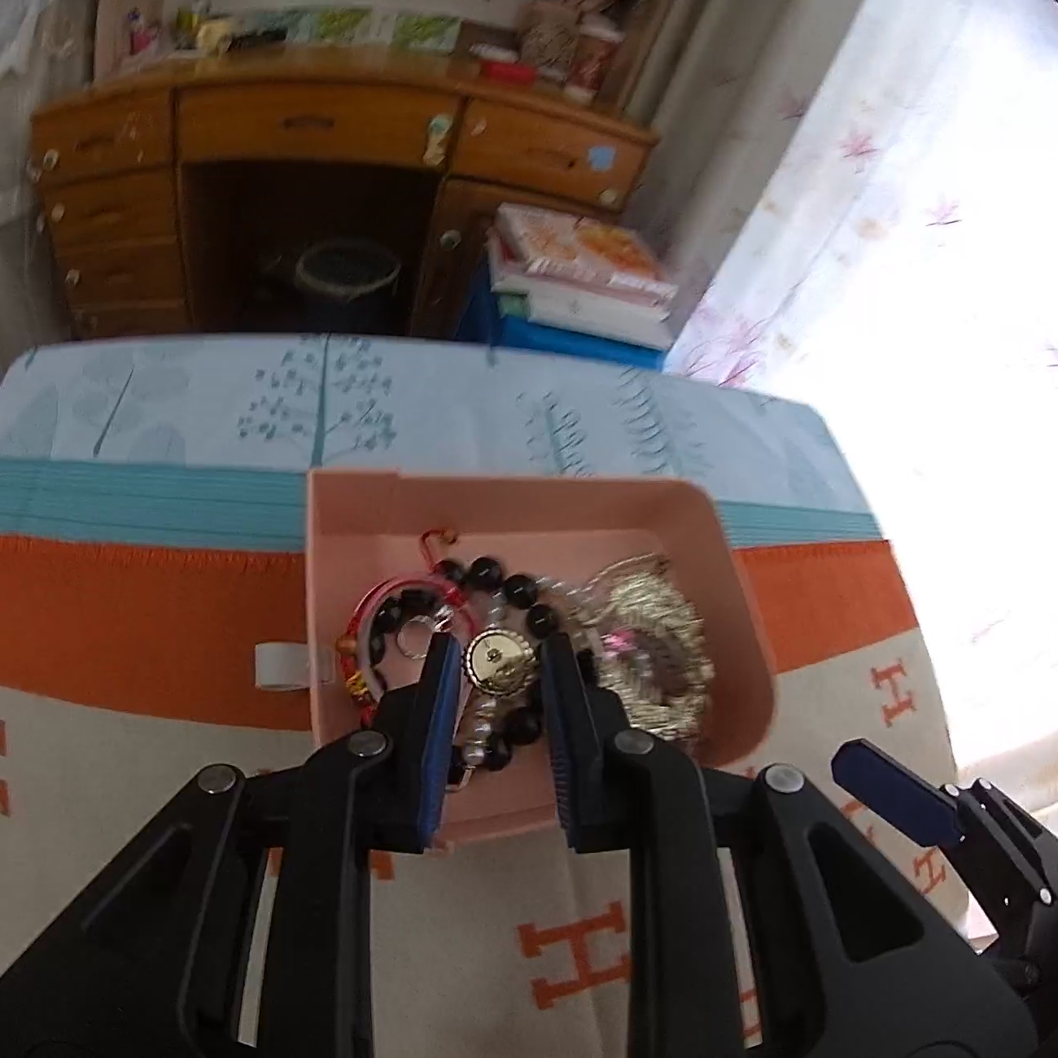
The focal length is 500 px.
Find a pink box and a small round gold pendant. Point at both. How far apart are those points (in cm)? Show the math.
Pink box: pixel (517, 505), depth ≈ 21.6 cm
Small round gold pendant: pixel (498, 662), depth ≈ 12.6 cm
Gap across the image ≈ 4.2 cm
Depth gap = 21.6 - 12.6 = 9.0 cm
Straight-line distance = sqrt(gap across the image^2 + depth gap^2) = sqrt(4.2^2 + 9.0^2) = 9.9 cm
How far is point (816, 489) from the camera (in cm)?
33.5
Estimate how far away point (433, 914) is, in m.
0.141
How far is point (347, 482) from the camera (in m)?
0.180
